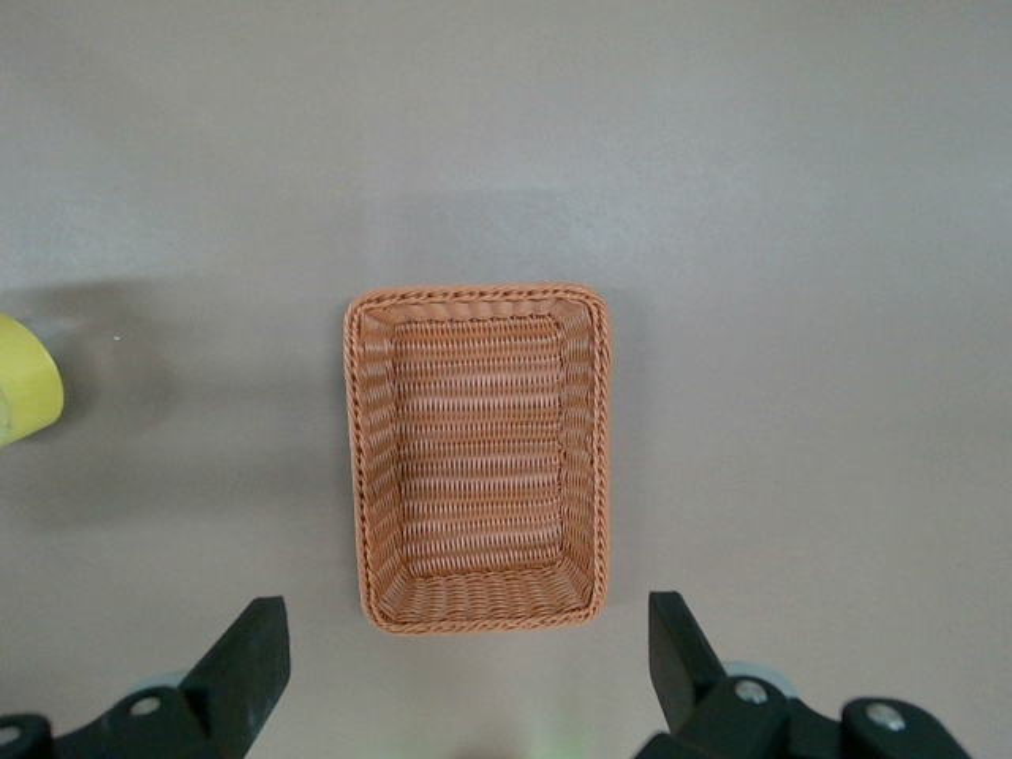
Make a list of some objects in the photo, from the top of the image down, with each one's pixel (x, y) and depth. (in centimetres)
1. yellow cylindrical object: [30, 383], 50.1 cm
2. brown wicker basket: [478, 415], 63.0 cm

